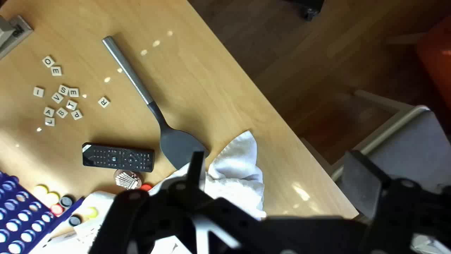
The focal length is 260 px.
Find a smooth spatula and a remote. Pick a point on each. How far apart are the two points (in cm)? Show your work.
Smooth spatula: at (179, 144), depth: about 58.9 cm
Remote: at (102, 156), depth: about 59.2 cm
Offset in the image plane: about 17.8 cm
Depth offset = 59.2 - 58.9 = 0.3 cm
Distance = sqrt(offset in the image plane^2 + depth offset^2) = sqrt(17.8^2 + 0.3^2) = 17.8 cm
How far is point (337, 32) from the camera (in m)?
1.309
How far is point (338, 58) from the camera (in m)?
1.345
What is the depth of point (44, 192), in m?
0.639
